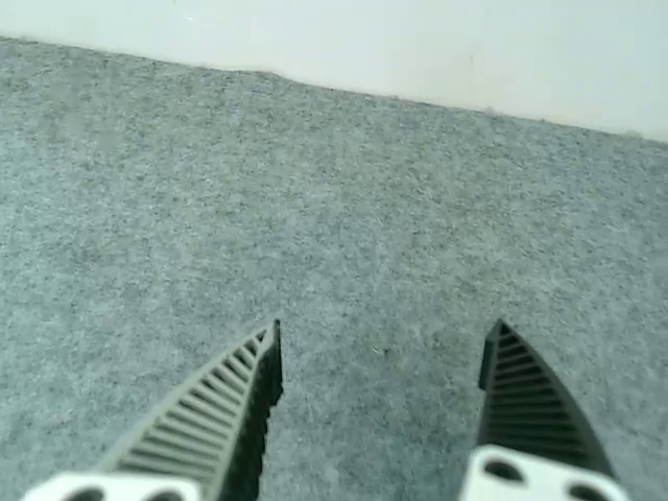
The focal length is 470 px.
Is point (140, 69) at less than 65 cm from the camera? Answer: Yes
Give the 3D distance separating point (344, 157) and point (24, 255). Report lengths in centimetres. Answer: 21.0 cm
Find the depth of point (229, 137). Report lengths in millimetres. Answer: 340 mm
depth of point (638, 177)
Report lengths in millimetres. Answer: 357 mm
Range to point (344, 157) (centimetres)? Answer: 34.0 cm
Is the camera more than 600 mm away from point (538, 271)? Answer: No
